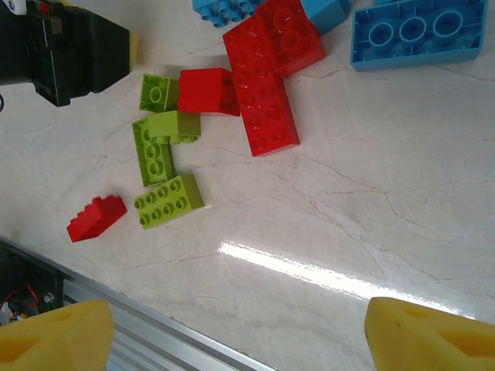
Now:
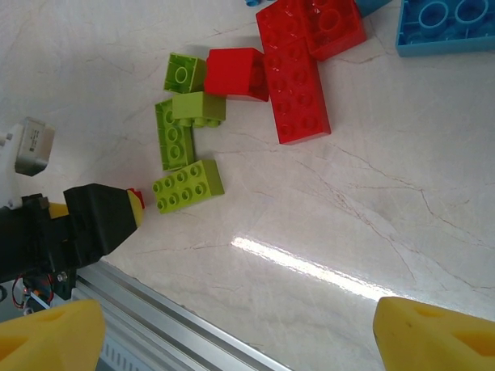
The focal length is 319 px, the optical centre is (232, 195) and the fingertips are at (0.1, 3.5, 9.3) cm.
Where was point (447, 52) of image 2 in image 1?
[397, 67]
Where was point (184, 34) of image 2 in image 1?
[156, 54]
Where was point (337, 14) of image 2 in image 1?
[297, 34]
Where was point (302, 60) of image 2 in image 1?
[268, 77]
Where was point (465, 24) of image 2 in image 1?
[409, 42]
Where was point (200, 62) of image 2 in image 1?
[172, 82]
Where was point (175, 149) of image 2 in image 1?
[154, 165]
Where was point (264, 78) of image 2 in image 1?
[234, 95]
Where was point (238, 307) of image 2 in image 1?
[224, 315]
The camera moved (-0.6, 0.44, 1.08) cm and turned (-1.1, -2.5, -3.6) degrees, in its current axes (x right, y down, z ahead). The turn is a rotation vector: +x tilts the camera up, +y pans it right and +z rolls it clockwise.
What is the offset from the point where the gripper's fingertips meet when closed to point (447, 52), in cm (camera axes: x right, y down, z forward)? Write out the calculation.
Same point in image 1: (397, 67)
Lens distortion: small
Without the rotation = (397, 67) rotated by (1.1, 2.5, 3.6) degrees = (425, 68)
Parallax in x = 425 − 447 = -22 px
Pixels from centre = 425 − 232 = 193 px
Depth = (focal length × move right − pixels from centre × move ahead) ÷ parallax = (319 × (-0.6) − 193 × 1.08) ÷ (-22) = (-191.4 − 208.44) ÷ (-22) = -399.84 ÷ (-22) = 18.2 cm
Right of the camera ≈ 12.5 cm
Down from the camera ≈ -8.2 cm
From the fingertips = (right, down, depth) − fingertips = (12.5, -8.2, 18.2) − (0.1, 3.5, 9.3) = (12.4, -11.7, 8.9) cm
Is that point where the fingertips would close? no
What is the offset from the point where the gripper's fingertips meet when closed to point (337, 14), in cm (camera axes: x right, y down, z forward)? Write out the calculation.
Same point in image 1: (297, 34)
Lens distortion: small, but there's too little parallax to triangulate reliably
Estimated depth ≈ 19.1 cm
Right of the camera ≈ 6.4 cm
Down from the camera ≈ -11.0 cm
From the fingertips = (right, down, depth) − fingertips = (6.4, -11.0, 19.1) − (0.1, 3.5, 9.3) = (6.3, -14.5, 9.8) cm
Is that point where the fingertips would close? no
